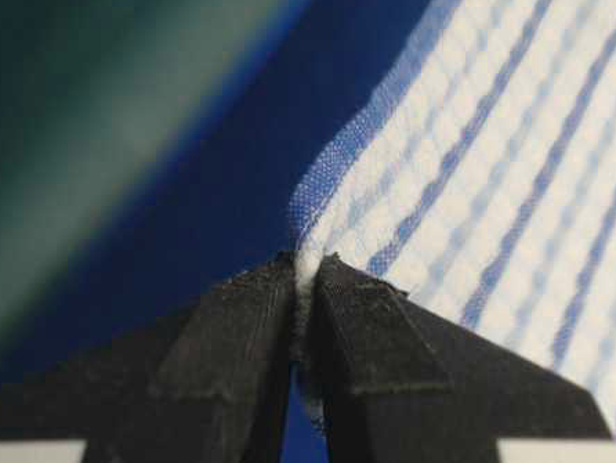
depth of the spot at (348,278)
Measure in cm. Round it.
14cm
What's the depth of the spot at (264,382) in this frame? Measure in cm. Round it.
11cm
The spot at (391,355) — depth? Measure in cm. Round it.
11cm
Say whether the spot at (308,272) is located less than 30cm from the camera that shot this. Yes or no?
yes
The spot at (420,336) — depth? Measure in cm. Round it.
11cm
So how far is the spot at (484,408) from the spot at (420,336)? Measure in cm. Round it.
2cm
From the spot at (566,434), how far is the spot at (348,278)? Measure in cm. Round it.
6cm
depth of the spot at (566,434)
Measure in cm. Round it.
9cm
